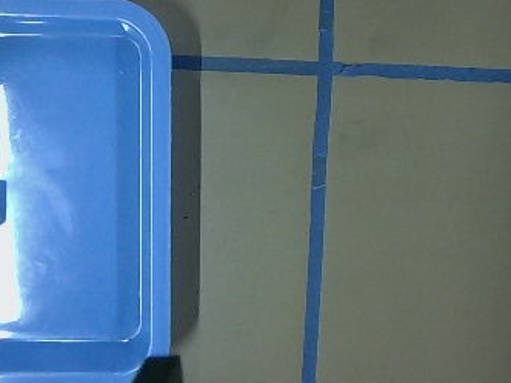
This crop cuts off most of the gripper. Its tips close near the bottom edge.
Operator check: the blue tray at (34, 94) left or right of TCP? My answer: left.
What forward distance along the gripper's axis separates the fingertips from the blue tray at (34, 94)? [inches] 12.9 inches from the fingertips.
